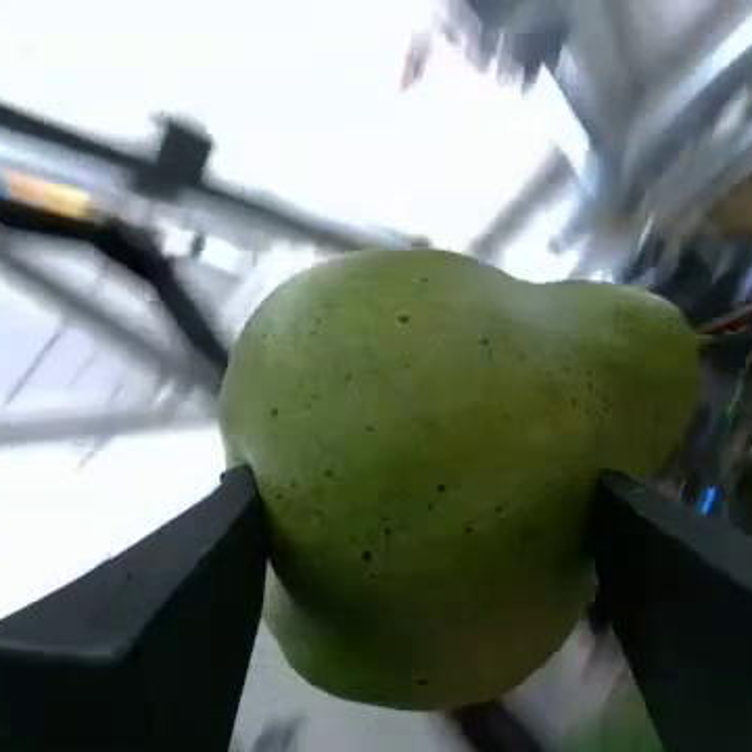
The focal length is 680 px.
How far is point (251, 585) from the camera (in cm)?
9.2
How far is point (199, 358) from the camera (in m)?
0.656
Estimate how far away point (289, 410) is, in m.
0.099
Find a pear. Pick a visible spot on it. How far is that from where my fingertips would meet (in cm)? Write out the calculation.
Where the fingertips would meet: at (436, 496), depth ≈ 10.9 cm
Pear: at (439, 471), depth ≈ 9.4 cm
Forward = object depth − fingertip depth = 9.4 − 10.9 = -1.5 cm
Right of the fingertips ≈ -0.1 cm
Down from the fingertips ≈ -0.6 cm
Total distance = √(forward² + right² + down²) = √((-1.5)² + (-0.1)² + (-0.6)²) = 1.6 cm
